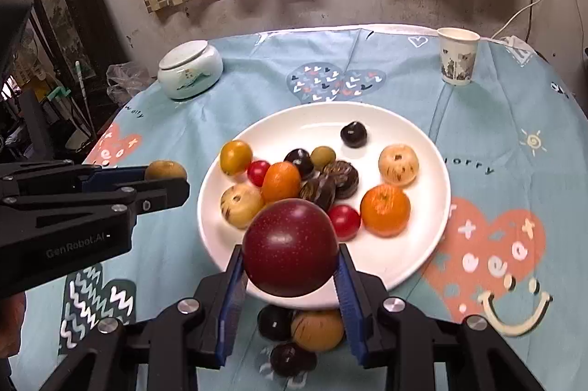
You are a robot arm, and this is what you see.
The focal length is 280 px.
In an unaltered print of this photo, which half, left or right, should you tell a friend to check for the paper cup?
Answer: Right.
Would it be a mistake to say the paper cup is farther from the camera than the dark red fruit at pixel x=289, y=244?
Answer: No.
If the arm on the image's left takes whichever of the two is further left, which does it take, the paper cup or the dark red fruit at pixel x=289, y=244?
Answer: The dark red fruit.
In top-left-origin pixel coordinates, is the y of the paper cup minus the y of the dark red fruit at pixel x=289, y=244 negative or positive?
Answer: Negative.
